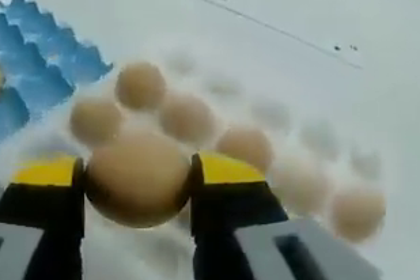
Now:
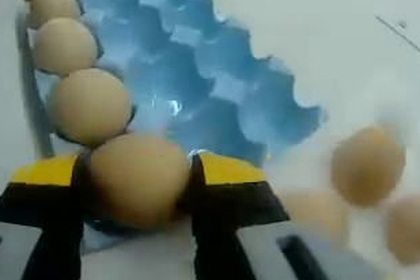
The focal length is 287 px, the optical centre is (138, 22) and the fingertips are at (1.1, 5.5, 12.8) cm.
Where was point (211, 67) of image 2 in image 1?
[73, 78]
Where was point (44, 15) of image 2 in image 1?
out of view
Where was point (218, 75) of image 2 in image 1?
[78, 82]
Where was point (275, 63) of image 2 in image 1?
[114, 65]
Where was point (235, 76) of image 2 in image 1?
[91, 80]
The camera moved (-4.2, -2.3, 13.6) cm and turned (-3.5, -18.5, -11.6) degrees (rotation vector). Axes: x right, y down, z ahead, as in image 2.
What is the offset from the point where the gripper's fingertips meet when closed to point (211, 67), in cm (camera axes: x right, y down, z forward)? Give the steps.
Same point in image 1: (73, 78)
Lens distortion: too large to triangulate
Estimated depth ≈ 18.1 cm
Right of the camera ≈ 4.8 cm
Down from the camera ≈ 2.9 cm
From the fingertips = (right, down, depth) - fingertips = (4.8, 2.9, 18.1) - (1.1, 5.5, 12.8) = (3.7, -2.6, 5.3) cm
Between the fingers? no
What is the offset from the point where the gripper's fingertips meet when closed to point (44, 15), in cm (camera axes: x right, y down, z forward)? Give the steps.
Same point in image 1: out of view, so can't triangulate
Estimated depth ≈ 19.6 cm
Right of the camera ≈ -6.7 cm
Down from the camera ≈ -0.5 cm
From the fingertips = (right, down, depth) - fingertips = (-6.7, -0.5, 19.6) - (1.1, 5.5, 12.8) = (-7.8, -6.0, 6.8) cm
Between the fingers? no
